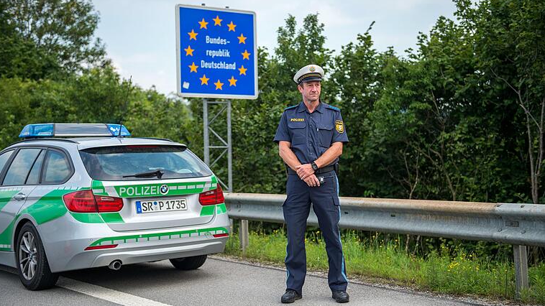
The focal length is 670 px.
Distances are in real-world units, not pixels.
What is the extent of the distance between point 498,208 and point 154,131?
14.4 meters

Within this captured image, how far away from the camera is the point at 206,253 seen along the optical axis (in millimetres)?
6644

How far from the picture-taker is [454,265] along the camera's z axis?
21.0 ft

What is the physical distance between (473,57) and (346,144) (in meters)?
3.50

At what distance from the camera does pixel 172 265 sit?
306 inches

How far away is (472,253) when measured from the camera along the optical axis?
25.0 feet

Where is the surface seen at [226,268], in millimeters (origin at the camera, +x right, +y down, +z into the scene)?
(-521, 1297, 7499)

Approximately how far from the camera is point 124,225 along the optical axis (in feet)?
20.1

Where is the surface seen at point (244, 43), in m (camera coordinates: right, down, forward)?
(-0.46, -1.81, 11.03)

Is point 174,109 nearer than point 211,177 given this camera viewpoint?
No

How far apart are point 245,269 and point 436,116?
587 centimetres

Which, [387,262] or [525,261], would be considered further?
[387,262]

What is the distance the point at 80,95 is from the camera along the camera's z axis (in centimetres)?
2265

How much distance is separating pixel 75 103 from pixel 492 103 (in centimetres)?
1588

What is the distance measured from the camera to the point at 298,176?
563cm

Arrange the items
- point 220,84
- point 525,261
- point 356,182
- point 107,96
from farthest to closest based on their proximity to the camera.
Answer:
point 107,96 → point 356,182 → point 220,84 → point 525,261

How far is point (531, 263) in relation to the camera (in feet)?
30.3

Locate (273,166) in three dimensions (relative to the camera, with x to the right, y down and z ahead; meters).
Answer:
(0.02, 0.28, 14.06)

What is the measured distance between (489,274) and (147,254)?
311cm

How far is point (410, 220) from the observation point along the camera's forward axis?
6.47 metres

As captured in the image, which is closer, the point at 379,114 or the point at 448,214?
the point at 448,214

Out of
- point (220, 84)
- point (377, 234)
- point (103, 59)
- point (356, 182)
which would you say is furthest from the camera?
point (103, 59)

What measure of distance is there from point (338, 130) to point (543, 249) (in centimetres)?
557
